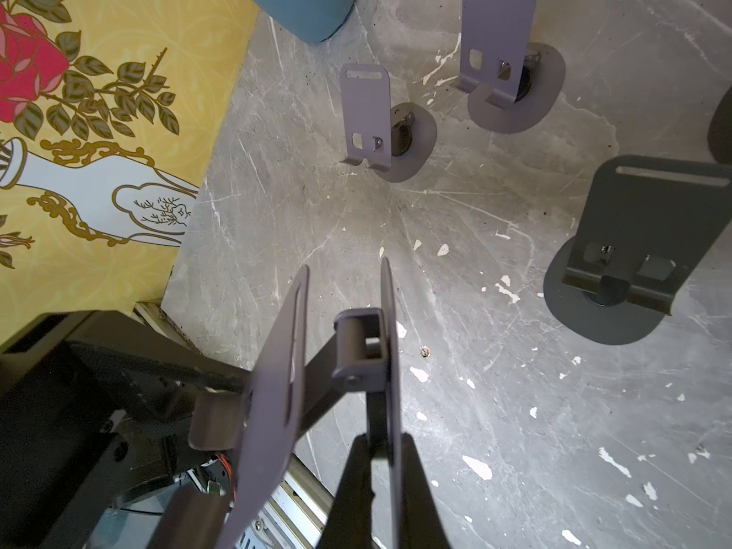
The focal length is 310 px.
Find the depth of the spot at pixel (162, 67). Approximately 51.3 cm.
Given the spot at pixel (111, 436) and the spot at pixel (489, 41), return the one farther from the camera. The spot at pixel (489, 41).
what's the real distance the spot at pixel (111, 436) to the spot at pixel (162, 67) Approximately 58.3 cm.
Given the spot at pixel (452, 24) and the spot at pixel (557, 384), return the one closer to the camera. The spot at pixel (557, 384).
